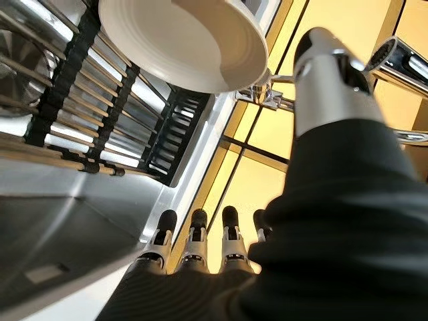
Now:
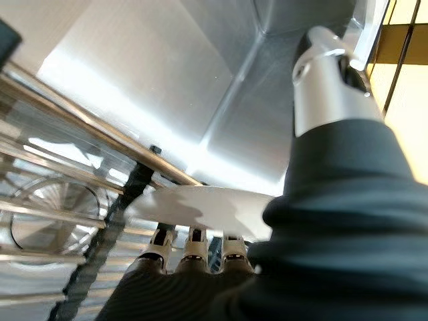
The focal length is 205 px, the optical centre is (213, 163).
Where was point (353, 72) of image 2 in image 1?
on the gripper
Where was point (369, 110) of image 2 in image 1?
on the gripper
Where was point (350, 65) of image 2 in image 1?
on the gripper
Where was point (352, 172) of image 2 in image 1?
on the gripper
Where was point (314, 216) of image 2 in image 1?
on the gripper
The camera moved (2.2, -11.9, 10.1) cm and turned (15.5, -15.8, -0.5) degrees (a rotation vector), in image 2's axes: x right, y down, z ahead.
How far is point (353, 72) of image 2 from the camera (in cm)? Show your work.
Same point in image 1: it moves with the camera, so can't triangulate
Estimated depth ≈ 7.1 cm
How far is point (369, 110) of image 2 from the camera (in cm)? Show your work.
Same point in image 1: it moves with the camera, so can't triangulate
Estimated depth ≈ 6.5 cm
